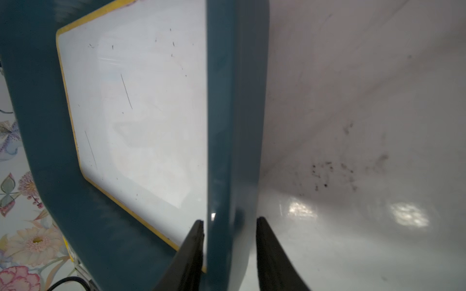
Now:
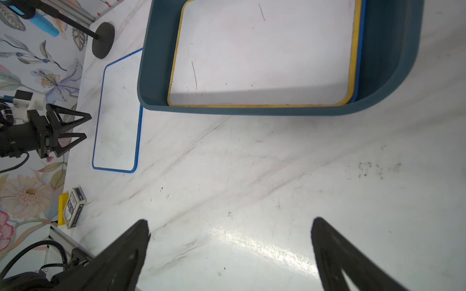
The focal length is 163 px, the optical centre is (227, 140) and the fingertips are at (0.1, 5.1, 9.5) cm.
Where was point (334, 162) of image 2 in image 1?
[276, 169]
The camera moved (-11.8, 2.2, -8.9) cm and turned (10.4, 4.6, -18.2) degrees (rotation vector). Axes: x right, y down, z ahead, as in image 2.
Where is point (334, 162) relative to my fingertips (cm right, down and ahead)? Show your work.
Match in image 1: (276, 169)
Lens distortion: small
With the camera's turn undone = (276, 169) rotated by (-10.4, -4.6, 18.2) degrees = (248, 212)
Disparity in x = 248 - 334 = -86 px
Pixels from centre = 248 - 227 = 21 px
Depth = (focal length * move right - pixels from centre * move ahead) / disparity = (163 * (-11.8) - 21 * (-8.9)) / (-86) = (-1923.4 - (-186.9)) / (-86) = -1736.5 / (-86) = 20.2 cm
Right of the camera = (x - centre x) * depth / focal length = (334 - 227) * 20.2 / 163 = 13.3 cm
Down from the camera = (y - centre y) * depth / focal length = (162 - 140) * 20.2 / 163 = 2.7 cm
Offset = (right, down, depth) - fingertips = (13.3, 2.7, 20.2) - (0.1, 5.1, 9.5) = (13.2, -2.4, 10.7) cm
Would the fingertips close on that exact spot? no
